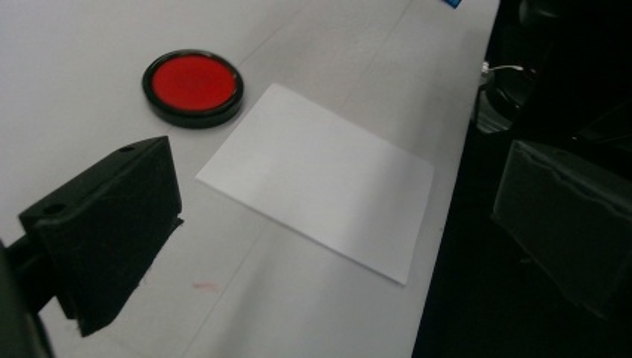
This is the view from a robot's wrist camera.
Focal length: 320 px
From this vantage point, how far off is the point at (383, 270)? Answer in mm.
approx. 201 millimetres
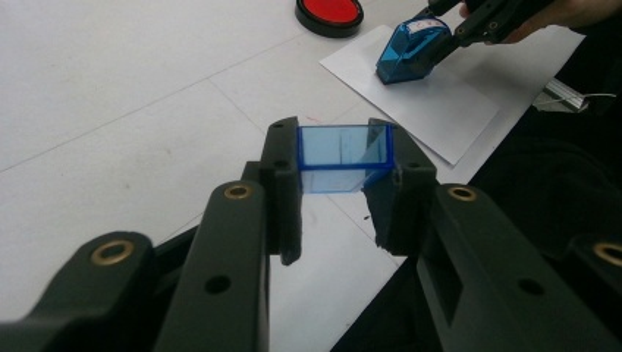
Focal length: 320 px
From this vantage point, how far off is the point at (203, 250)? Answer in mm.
approx. 62 millimetres
